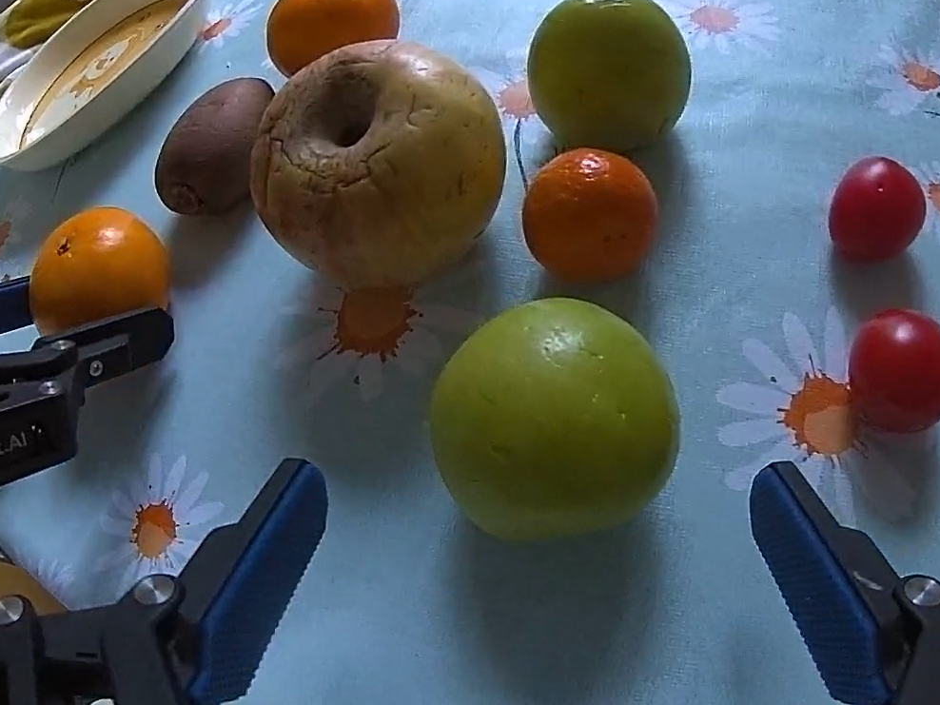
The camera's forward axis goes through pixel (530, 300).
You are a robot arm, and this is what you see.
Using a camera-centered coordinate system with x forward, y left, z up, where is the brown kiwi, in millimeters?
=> (184, 121, 55)
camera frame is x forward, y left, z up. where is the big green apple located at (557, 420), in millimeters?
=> (104, -4, -19)
